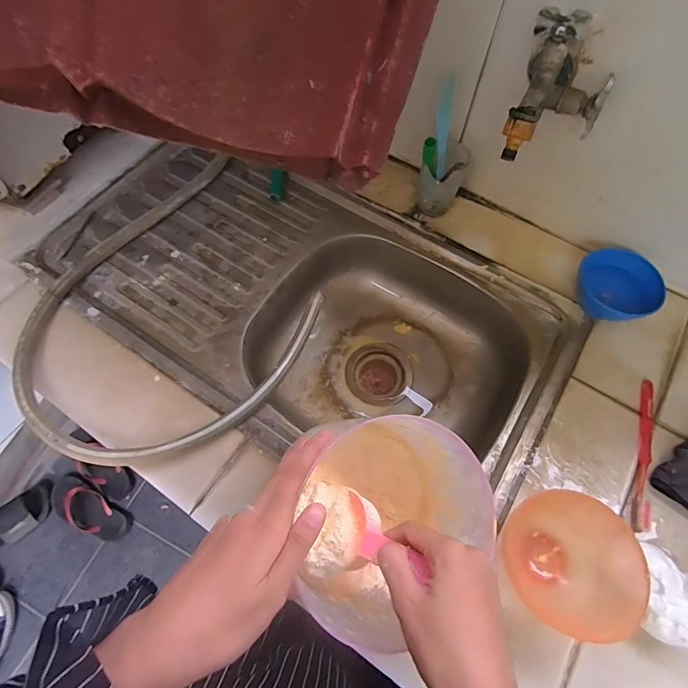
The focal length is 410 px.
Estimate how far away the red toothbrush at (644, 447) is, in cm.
48.2
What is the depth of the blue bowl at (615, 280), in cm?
54.9
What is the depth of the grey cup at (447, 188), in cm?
61.8
